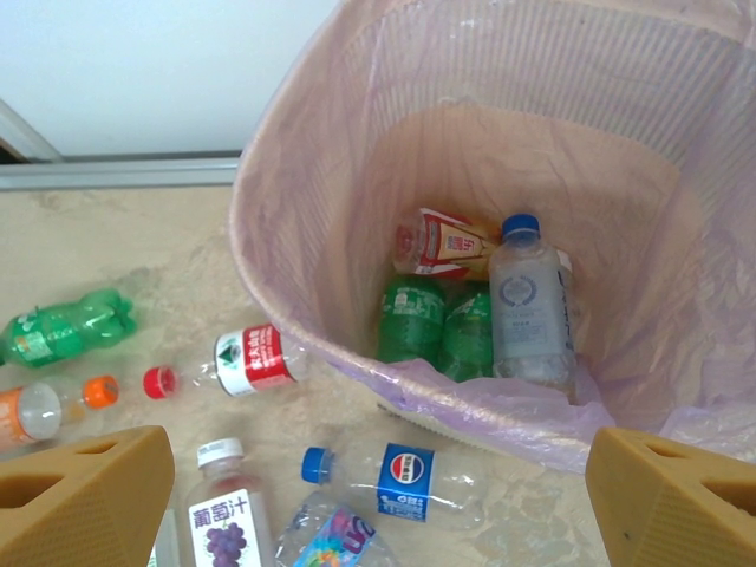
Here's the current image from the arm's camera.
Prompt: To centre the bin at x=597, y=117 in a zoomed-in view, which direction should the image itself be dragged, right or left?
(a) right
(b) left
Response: b

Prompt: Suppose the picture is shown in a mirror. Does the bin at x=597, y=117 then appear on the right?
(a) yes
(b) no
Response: b

